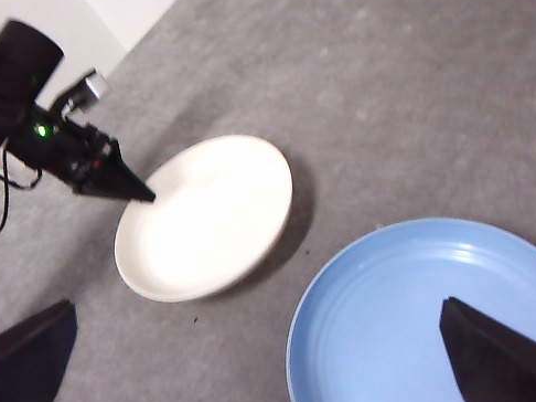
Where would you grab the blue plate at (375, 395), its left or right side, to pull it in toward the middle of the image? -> Left.
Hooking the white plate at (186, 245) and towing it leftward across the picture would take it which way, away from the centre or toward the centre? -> Away from the centre.
